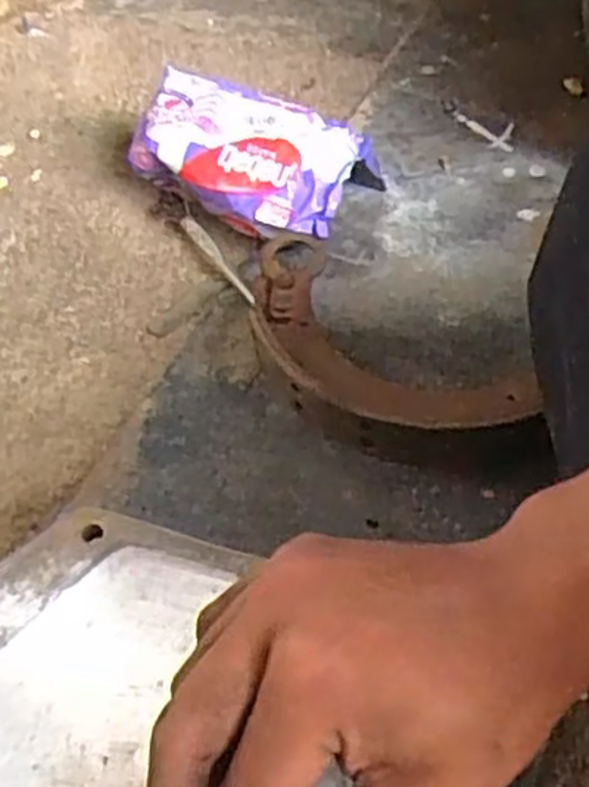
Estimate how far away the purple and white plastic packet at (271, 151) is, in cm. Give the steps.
Endpoints: (156, 91), (385, 189)
Actual span ≈ 17.7 cm
Span in the image = √((385 - 156)² + (189 - 91)²) = 249 px
Focal length ≈ 890 px
Depth = focal length · actual span / span in the image = 890 · 17.7 / 249 = 63.3 cm
